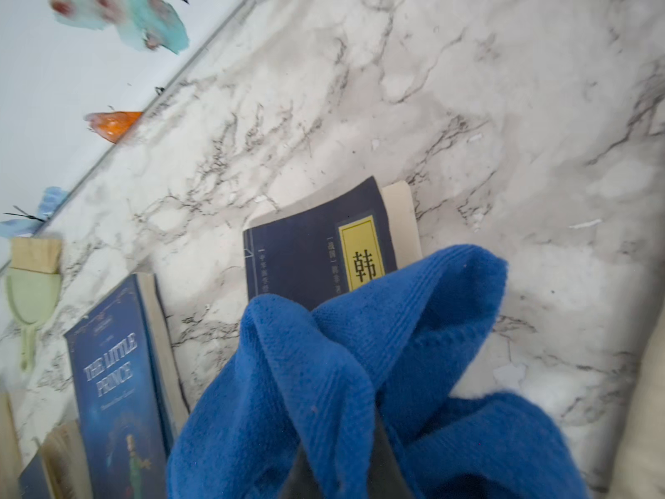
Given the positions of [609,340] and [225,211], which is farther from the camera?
[225,211]

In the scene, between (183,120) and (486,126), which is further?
(183,120)

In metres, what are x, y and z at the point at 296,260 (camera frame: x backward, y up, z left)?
(-0.189, -0.007, 0.024)

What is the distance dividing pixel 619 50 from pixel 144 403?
0.381 metres

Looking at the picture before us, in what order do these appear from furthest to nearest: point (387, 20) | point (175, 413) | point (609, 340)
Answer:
point (175, 413) > point (387, 20) > point (609, 340)

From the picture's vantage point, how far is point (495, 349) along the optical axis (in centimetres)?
15.0

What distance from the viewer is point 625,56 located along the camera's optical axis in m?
0.134

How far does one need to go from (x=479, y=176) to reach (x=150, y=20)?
308 millimetres

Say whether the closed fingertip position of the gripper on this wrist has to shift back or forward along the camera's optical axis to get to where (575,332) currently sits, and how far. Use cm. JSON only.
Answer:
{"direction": "forward", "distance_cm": 4.1}

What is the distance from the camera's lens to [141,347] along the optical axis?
242 millimetres

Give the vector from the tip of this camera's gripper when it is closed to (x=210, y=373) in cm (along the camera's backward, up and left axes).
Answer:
(-13.9, -4.6, 10.3)

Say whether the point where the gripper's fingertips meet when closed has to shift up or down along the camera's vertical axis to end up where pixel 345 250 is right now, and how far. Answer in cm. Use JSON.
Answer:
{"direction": "up", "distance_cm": 5.0}

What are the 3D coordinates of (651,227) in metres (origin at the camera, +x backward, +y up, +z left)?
(-0.127, 0.010, -0.147)

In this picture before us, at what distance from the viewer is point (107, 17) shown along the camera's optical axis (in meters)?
0.240

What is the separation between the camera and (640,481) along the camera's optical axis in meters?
0.113

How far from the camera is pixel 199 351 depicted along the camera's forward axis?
0.240m

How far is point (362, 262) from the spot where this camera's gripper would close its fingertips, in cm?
8.4

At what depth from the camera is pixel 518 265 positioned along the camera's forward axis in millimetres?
148

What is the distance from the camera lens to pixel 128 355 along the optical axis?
0.254 m

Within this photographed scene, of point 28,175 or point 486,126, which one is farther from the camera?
point 28,175

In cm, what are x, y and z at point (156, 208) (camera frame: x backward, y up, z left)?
(-27.4, 3.8, 17.2)

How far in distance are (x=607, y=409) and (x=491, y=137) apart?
13.7 centimetres

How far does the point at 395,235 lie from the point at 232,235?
13.5 cm

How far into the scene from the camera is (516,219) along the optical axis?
149 mm

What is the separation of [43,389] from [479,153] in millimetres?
518

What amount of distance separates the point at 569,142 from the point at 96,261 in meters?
0.425

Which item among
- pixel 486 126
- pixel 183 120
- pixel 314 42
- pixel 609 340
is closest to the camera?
pixel 609 340
